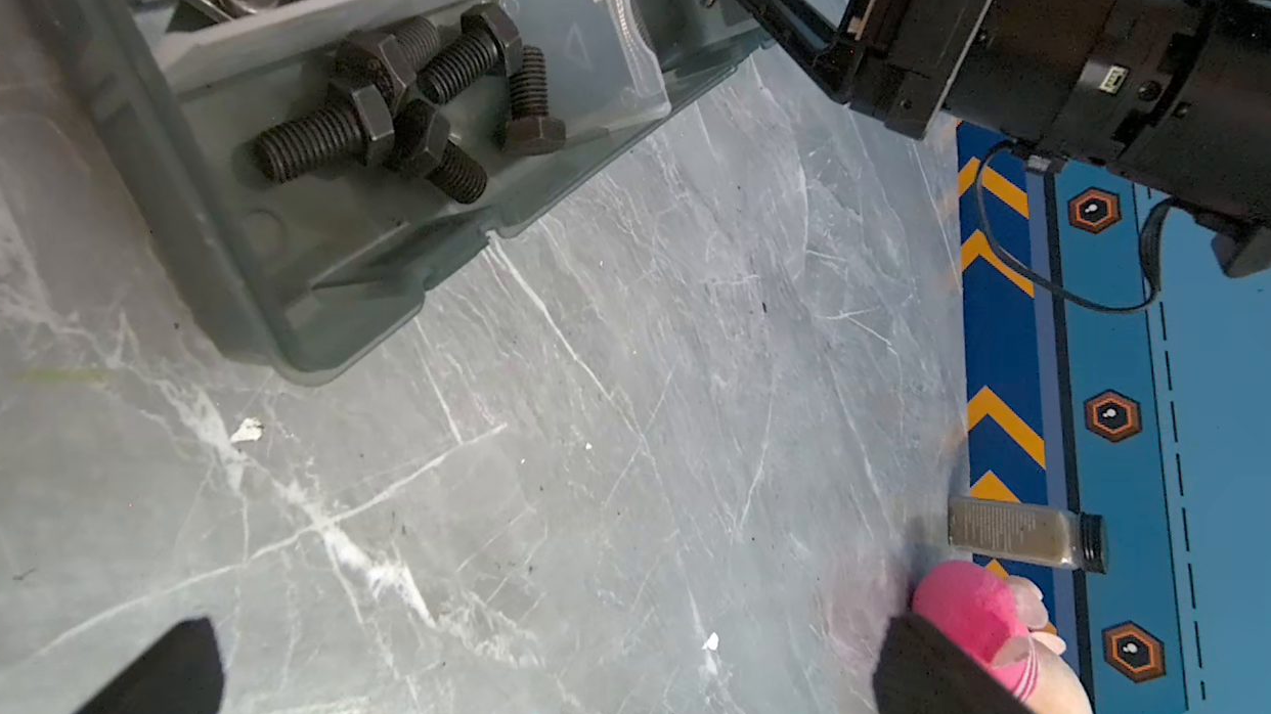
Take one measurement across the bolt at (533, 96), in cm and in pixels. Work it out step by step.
Actual span ≈ 3.6 cm
Edges: (533, 46), (533, 154)
Apparent span = 154 - 46 = 108 px
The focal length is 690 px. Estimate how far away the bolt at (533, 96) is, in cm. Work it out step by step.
Depth = focal length * actual span / apparent span = 690 * 3.6 / 108 = 23.0 cm
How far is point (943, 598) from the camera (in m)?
0.497
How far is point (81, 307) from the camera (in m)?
0.157
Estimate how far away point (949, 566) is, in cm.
51.7
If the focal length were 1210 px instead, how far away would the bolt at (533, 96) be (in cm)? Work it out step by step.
Depth = focal length * actual span / apparent span = 1210 * 3.6 / 108 = 40.3 cm
